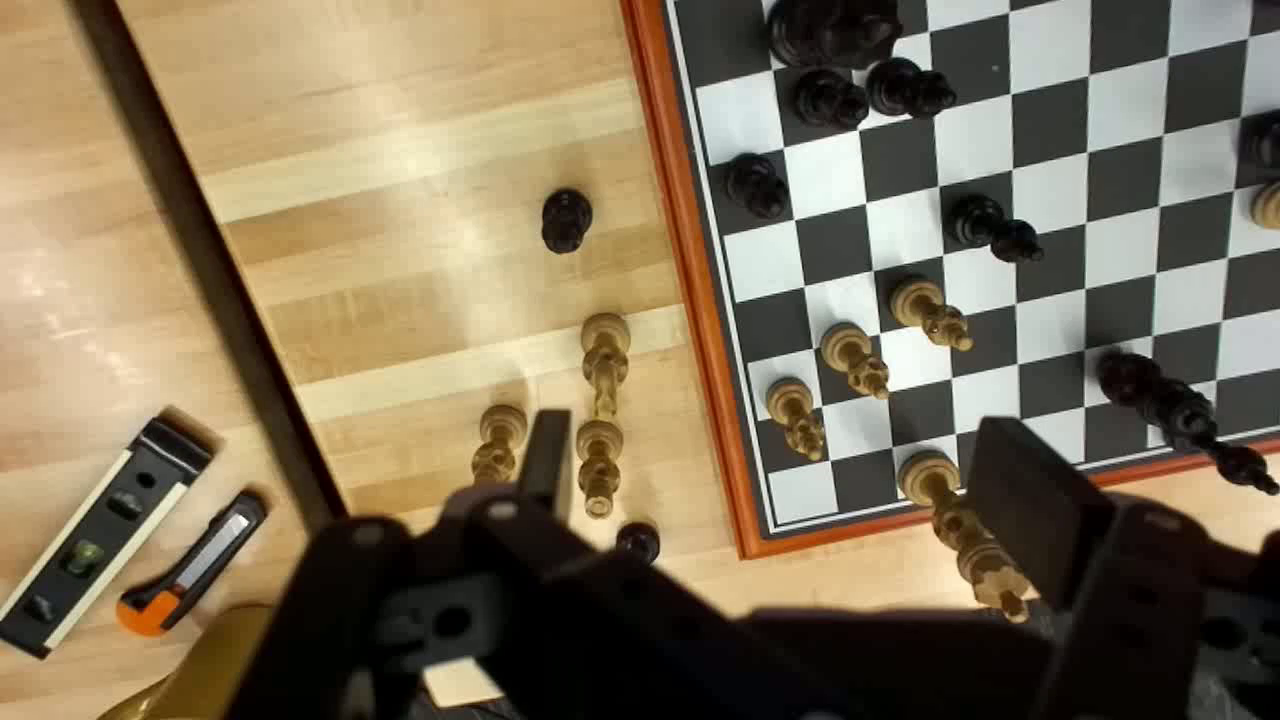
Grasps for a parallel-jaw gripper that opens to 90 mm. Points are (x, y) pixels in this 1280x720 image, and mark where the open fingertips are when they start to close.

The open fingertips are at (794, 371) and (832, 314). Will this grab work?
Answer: No

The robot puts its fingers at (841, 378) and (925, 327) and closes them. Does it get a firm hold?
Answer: No

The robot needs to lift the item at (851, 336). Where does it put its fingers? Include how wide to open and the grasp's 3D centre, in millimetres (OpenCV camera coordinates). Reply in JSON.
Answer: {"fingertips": [[839, 390], [875, 333]], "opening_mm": 38, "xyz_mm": [119, 1, 404]}

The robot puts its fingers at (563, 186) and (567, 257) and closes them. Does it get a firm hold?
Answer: Yes

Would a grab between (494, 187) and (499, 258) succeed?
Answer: No

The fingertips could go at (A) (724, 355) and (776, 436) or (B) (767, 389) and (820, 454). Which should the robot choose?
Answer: B

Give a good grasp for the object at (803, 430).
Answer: [[792, 380], [803, 461]]

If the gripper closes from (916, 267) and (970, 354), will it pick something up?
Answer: Yes

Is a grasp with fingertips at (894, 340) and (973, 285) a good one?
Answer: Yes

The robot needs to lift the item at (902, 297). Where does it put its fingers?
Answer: [[928, 348], [944, 285]]

